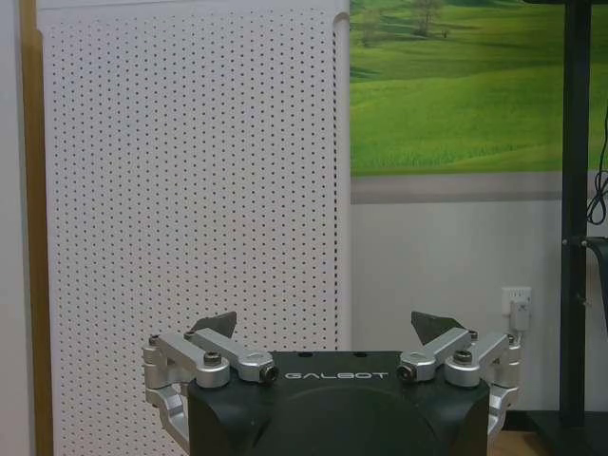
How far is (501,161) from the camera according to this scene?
2.949 ft

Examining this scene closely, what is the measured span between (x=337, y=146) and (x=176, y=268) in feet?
0.99

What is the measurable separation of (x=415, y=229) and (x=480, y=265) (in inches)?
7.67

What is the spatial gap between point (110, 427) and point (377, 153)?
818mm

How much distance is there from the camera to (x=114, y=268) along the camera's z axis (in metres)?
0.52

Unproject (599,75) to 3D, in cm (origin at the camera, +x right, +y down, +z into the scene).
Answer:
(77.1, -37.8, 86.7)

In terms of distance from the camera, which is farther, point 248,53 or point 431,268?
point 431,268

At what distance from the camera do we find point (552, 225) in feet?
2.94

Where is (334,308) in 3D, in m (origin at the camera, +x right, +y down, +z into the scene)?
(0.059, 0.122, 0.508)

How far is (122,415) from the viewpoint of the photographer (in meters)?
0.54

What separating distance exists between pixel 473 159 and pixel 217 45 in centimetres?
71.0

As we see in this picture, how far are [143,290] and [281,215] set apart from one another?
23.7 cm

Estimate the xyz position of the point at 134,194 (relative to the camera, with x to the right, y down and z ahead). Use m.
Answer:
(-0.241, -0.047, 0.521)

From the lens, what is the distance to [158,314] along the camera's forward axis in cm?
52.1

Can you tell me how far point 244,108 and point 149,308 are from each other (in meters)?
0.33

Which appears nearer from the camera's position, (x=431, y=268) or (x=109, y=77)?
(x=109, y=77)

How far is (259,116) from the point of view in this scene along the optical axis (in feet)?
1.68

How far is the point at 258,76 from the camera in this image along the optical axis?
51.3cm

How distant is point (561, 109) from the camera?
87.9 cm

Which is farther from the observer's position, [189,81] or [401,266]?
[401,266]

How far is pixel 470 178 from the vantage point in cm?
90.8
